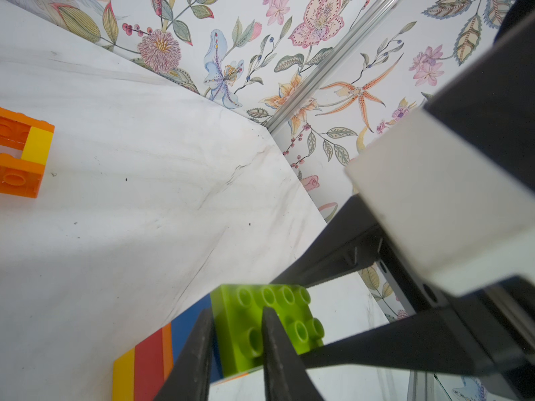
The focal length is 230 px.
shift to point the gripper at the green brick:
0.00 m right, 0.01 m up.
